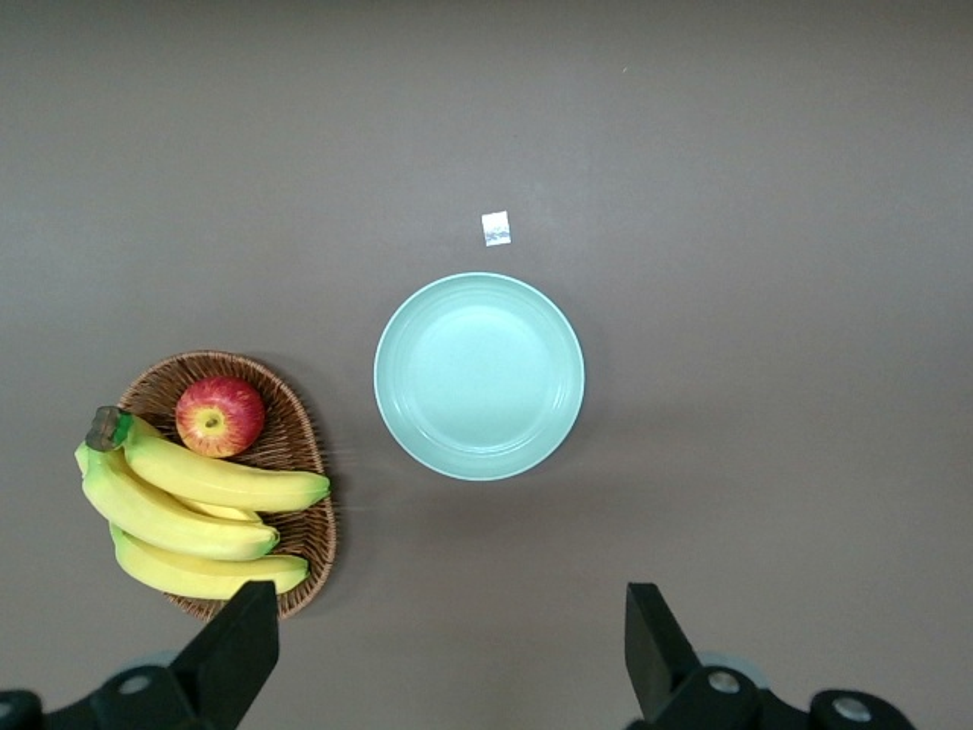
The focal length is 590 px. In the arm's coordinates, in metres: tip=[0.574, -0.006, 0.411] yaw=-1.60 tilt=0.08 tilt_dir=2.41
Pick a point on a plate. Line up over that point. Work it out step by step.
Plate: pixel (478, 356)
Going straight down, the gripper lands at: (501, 373)
Gap right in the picture ≈ -0.023 m
Gap up in the picture ≈ 0.017 m
Picture right, in the arm's axes = (cos(yaw), sin(yaw)) = (cos(-1.60), sin(-1.60)) = (-0.029, -1.000)
Picture up, in the arm's axes = (-sin(yaw), cos(yaw)) = (1.000, -0.029)
Move = gap right × picture right + gap up × picture up = -0.023 × (-0.029, -1.000) + 0.017 × (1.000, -0.029) = (0.018, 0.023) m
Target = tip + move = (0.574, -0.006) + (0.018, 0.023) = (0.592, 0.017) m
Length of the move = √(0.018² + 0.023²) = 0.029 m
Lined up already (within 0.02 m)? 0.029 ≥ 0.02, so no
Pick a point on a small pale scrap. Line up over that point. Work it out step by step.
Small pale scrap: pixel (494, 221)
Going straight down, the gripper lands at: (501, 373)
Gap right in the picture ≈ -0.004 m
Gap up in the picture ≈ 0.146 m
Picture right, in the arm's axes = (cos(yaw), sin(yaw)) = (cos(-1.60), sin(-1.60)) = (-0.029, -1.000)
Picture up, in the arm's axes = (-sin(yaw), cos(yaw)) = (1.000, -0.029)
Move = gap right × picture right + gap up × picture up = -0.004 × (-0.029, -1.000) + 0.146 × (1.000, -0.029) = (0.146, 0.000) m
Target = tip + move = (0.574, -0.006) + (0.146, 0.000) = (0.720, -0.006) m
Length of the move = √(0.146² + 0.000²) = 0.146 m
Lined up already (within 0.02 m)? 0.146 ≥ 0.02, so no
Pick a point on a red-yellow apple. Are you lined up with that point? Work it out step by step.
Red-yellow apple: pixel (221, 411)
Going straight down, the gripper lands at: (501, 373)
Gap right in the picture ≈ -0.248 m
Gap up in the picture ≈ -0.021 m
Picture right, in the arm's axes = (cos(yaw), sin(yaw)) = (cos(-1.60), sin(-1.60)) = (-0.029, -1.000)
Picture up, in the arm's axes = (-sin(yaw), cos(yaw)) = (1.000, -0.029)
Move = gap right × picture right + gap up × picture up = -0.248 × (-0.029, -1.000) + (-0.021) × (1.000, -0.029) = (-0.014, 0.249) m
Target = tip + move = (0.574, -0.006) + (-0.014, 0.249) = (0.560, 0.243) m
Length of the move = √((-0.014)² + 0.249²) = 0.249 m
Lined up (within 0.02 m)? 0.249 ≥ 0.02, so no
